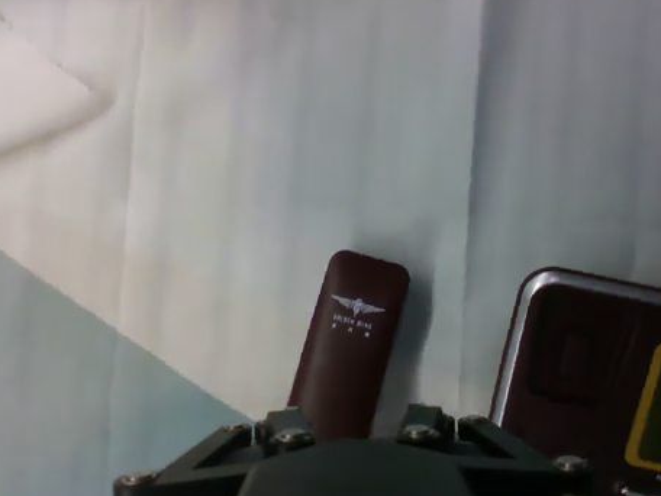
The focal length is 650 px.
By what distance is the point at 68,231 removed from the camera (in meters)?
0.41

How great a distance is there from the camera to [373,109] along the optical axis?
396mm

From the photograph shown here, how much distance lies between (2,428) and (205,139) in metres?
0.21

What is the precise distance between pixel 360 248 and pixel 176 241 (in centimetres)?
11.3

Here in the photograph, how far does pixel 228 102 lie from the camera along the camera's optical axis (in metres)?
0.41

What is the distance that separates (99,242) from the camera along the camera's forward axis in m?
0.41

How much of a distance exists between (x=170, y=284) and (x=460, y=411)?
190 millimetres

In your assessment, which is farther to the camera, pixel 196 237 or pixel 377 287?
pixel 196 237

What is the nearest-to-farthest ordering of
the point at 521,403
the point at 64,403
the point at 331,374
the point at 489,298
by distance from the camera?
the point at 521,403 < the point at 331,374 < the point at 489,298 < the point at 64,403

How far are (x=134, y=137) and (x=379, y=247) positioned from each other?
0.17 meters

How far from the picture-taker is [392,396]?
387 millimetres

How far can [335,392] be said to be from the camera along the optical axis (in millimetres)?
356

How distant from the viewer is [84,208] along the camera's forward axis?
41.4 centimetres

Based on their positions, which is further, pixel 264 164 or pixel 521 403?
pixel 264 164

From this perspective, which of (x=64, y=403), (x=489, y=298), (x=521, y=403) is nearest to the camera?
(x=521, y=403)

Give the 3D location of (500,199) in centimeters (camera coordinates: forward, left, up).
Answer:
(38.5, -10.2, 2.9)

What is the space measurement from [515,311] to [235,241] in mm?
173

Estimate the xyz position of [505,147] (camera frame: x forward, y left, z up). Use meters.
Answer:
(0.386, -0.105, 0.060)

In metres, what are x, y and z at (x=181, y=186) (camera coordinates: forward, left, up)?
(0.408, 0.091, 0.038)

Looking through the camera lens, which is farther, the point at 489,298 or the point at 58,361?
the point at 58,361

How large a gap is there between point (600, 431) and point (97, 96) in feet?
1.14

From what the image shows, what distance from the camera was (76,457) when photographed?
40.9 centimetres

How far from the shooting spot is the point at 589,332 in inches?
12.51
